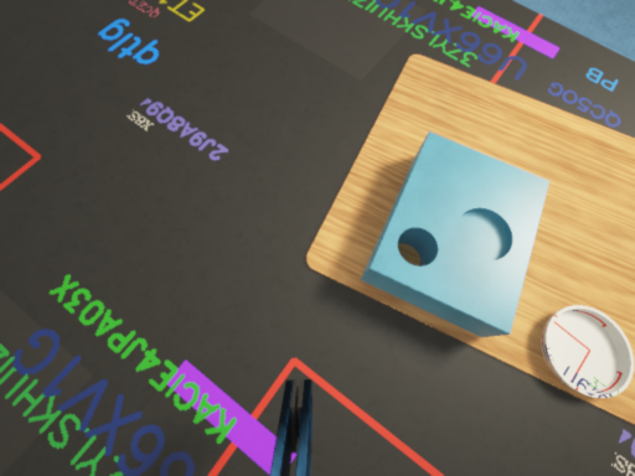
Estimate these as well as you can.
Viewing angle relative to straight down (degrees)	20°
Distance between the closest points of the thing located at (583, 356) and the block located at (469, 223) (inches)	1.3 inches
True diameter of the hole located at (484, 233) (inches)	1.4 inches
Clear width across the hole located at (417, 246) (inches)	1.0 inches
